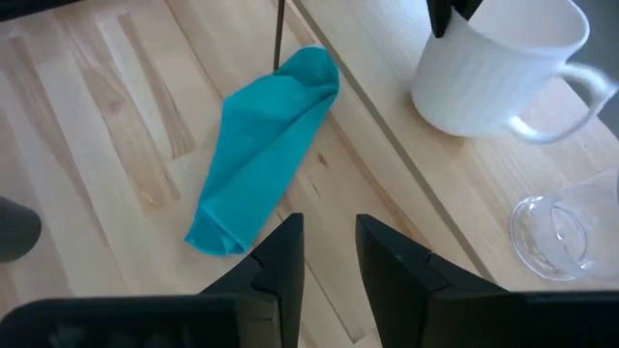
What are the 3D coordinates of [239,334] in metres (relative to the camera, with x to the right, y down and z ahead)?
(-0.008, 0.018, 0.036)

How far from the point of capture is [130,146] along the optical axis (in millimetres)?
381

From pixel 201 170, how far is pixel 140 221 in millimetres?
88

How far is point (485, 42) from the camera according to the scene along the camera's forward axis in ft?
0.58

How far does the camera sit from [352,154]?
418mm

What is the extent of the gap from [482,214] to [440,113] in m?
0.09

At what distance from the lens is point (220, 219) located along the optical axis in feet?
1.11

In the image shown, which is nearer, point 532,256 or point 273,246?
point 273,246

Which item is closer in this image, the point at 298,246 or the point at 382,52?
the point at 298,246

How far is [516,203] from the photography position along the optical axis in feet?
0.83

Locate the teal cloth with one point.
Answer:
[261, 154]

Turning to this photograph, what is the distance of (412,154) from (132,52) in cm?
39.4

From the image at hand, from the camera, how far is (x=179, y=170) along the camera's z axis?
1.244 ft

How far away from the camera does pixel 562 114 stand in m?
0.29

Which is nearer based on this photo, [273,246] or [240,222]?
[273,246]

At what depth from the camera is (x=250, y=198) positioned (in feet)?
1.17

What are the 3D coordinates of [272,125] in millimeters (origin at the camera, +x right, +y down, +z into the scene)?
(-45, -61, 397)

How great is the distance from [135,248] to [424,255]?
0.35 meters
